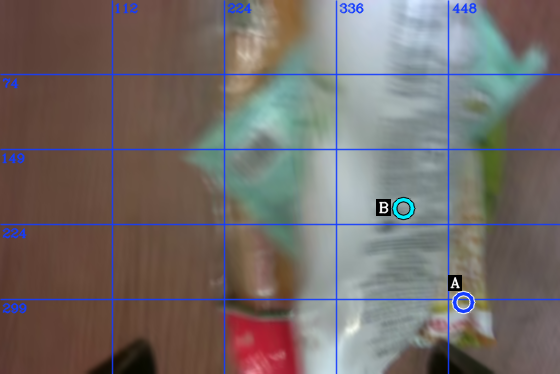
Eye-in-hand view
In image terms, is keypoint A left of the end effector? no
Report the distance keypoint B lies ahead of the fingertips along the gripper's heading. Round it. approx. 0.06 m
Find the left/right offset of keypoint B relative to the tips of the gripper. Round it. right by 0.04 m
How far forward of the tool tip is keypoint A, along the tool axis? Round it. approx. 0.08 m
